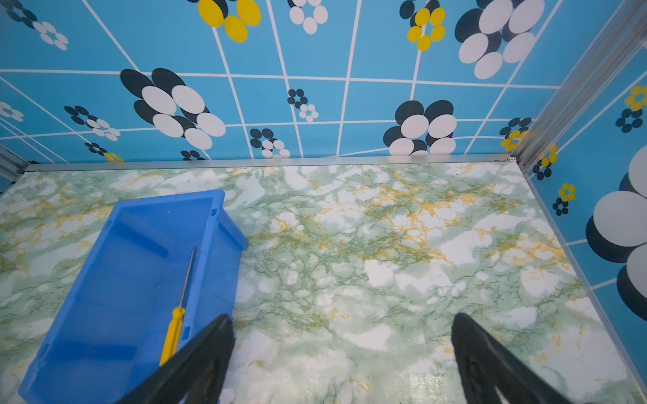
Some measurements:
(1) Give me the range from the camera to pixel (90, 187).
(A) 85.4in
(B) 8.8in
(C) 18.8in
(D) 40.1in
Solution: C
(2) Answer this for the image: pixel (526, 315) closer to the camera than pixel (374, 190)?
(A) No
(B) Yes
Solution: B
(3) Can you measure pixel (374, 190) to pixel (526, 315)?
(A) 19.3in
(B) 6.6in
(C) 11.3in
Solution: C
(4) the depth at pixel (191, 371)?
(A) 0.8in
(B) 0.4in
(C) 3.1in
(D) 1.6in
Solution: C
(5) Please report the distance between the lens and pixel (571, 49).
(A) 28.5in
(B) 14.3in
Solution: B
